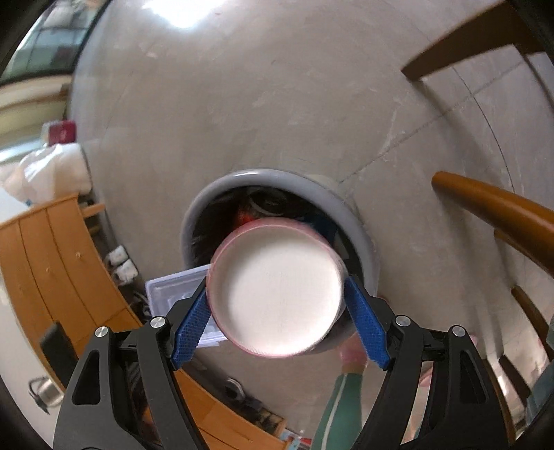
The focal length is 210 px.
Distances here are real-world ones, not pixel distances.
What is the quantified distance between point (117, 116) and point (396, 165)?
944mm

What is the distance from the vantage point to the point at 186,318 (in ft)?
0.257

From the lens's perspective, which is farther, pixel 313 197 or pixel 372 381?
pixel 372 381

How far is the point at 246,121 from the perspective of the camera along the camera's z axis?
0.410 m

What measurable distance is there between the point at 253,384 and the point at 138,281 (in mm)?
741

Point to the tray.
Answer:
(172, 287)

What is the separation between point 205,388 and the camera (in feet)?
2.810

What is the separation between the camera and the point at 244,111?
0.403 m

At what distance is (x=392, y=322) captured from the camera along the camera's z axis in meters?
0.069

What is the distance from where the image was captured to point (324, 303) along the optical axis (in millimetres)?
96

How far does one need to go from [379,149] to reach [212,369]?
1.152 meters

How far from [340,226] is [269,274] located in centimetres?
9.6

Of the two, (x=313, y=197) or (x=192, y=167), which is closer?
(x=313, y=197)

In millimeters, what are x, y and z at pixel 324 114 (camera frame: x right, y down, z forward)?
(83, -206, 351)

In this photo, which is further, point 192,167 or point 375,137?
point 192,167

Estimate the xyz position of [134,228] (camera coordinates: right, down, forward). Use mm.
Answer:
(-586, 12, 713)

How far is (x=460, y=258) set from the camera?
32.8cm

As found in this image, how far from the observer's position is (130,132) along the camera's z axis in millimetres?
565
